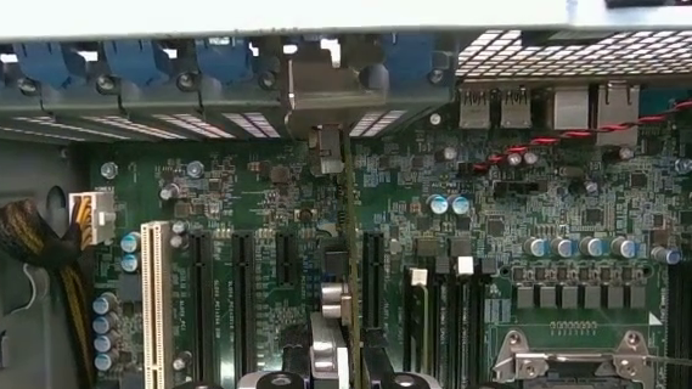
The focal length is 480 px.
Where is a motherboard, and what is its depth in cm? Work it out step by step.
Position in the image: (512, 268)
Edge pixels: (97, 255), (666, 286)
Span in pixels = sqrt((666 - 97)**2 + (286 - 255)**2) = 570 px
Physical span ~ 27.2 cm
Distance = focal length * physical span / span in pixels = 480 * 27.2 / 570 = 22.9 cm
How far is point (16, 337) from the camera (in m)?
0.186
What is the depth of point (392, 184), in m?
0.226
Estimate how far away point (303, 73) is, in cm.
11.8
